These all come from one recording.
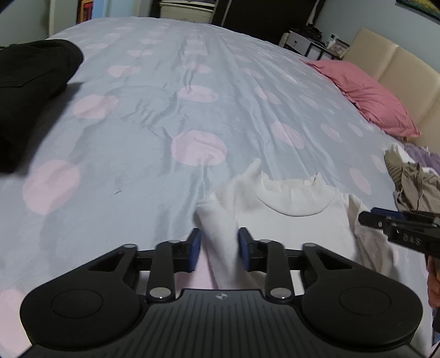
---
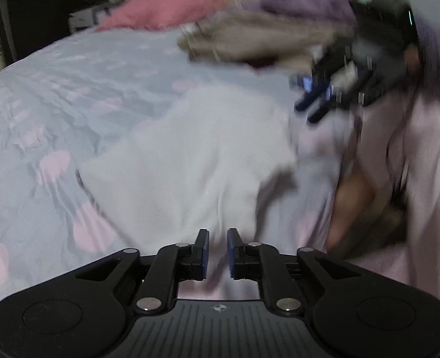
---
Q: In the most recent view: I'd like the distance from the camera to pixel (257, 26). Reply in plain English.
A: The estimated depth of pixel (257, 26) from the camera is 22.8 inches.
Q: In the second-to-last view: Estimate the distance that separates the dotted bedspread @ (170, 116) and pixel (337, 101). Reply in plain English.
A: The distance from the dotted bedspread @ (170, 116) to pixel (337, 101) is 27.2 inches.
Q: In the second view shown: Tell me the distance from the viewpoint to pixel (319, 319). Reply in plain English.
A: The distance from the camera to pixel (319, 319) comes out to 2.0 inches.
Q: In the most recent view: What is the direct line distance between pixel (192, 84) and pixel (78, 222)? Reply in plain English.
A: The direct distance between pixel (192, 84) and pixel (78, 222) works out to 14.5 inches.
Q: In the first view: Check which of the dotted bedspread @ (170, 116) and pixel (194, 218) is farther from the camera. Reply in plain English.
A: Checking the dotted bedspread @ (170, 116) against pixel (194, 218), the farther from the camera turns out to be the dotted bedspread @ (170, 116).
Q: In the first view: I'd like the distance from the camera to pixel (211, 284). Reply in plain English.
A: The image puts pixel (211, 284) at a depth of 6.1 inches.
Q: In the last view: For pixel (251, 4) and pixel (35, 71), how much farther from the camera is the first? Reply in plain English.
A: The distance from the camera to pixel (251, 4) exceeds that to pixel (35, 71) by 8.5 inches.
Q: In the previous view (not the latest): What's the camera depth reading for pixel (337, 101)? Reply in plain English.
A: Along the camera's viewing axis, pixel (337, 101) is 26.3 inches out.
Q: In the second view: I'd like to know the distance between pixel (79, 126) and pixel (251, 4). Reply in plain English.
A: Measured in 3D, the distance from pixel (79, 126) to pixel (251, 4) is 39.4 inches.
